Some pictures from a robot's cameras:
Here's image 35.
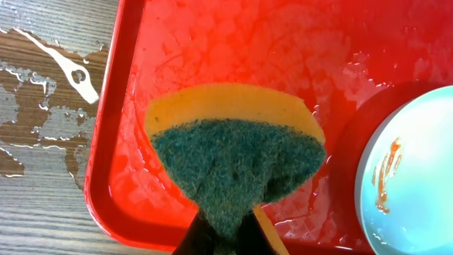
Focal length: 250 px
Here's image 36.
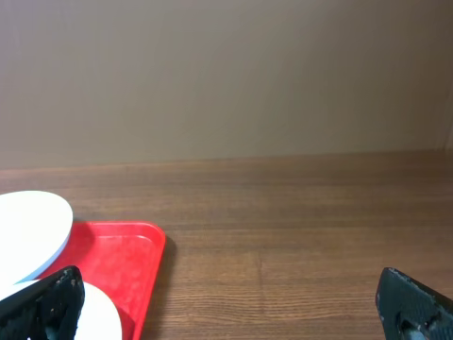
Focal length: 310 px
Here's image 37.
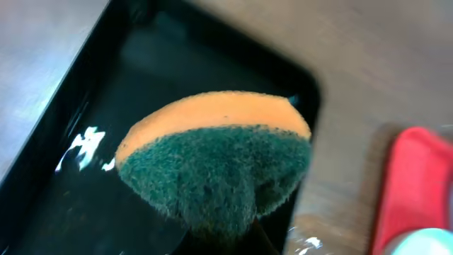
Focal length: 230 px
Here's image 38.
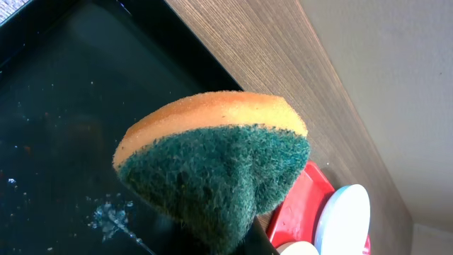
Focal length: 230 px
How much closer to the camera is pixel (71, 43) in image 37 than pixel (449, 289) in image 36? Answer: 5.2 inches
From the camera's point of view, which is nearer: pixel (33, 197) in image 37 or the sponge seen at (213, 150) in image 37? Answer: the sponge seen at (213, 150) in image 37
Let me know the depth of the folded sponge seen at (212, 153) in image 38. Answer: 2.5 inches
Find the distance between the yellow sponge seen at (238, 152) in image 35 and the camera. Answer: 2.8 inches
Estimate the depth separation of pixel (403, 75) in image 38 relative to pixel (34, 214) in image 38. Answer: 10.2 inches
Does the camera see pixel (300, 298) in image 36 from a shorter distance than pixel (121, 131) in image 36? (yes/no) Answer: yes
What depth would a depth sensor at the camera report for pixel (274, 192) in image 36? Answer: 19.6 inches
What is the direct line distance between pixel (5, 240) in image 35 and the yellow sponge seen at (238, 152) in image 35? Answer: 9.2 inches
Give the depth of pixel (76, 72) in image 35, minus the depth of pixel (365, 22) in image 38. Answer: -6.7 inches
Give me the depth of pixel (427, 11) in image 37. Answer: 14.0 inches
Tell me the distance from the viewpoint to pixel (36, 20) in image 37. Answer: 6.8 inches
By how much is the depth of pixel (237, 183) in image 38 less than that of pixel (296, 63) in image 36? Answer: 19.1 inches
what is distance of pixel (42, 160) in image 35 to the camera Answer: 7.7 inches
